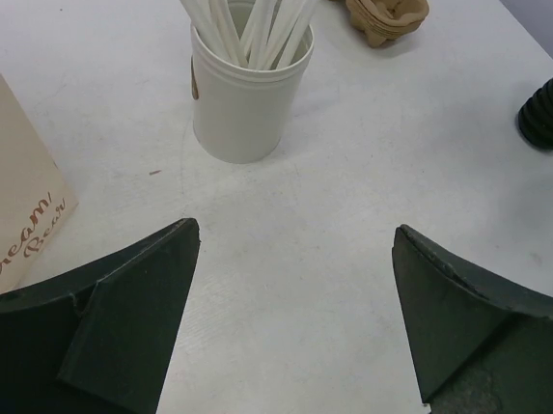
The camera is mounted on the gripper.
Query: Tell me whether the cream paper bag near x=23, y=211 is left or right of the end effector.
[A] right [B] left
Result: [B] left
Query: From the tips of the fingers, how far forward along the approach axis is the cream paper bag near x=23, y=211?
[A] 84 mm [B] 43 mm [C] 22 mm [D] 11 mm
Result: [A] 84 mm
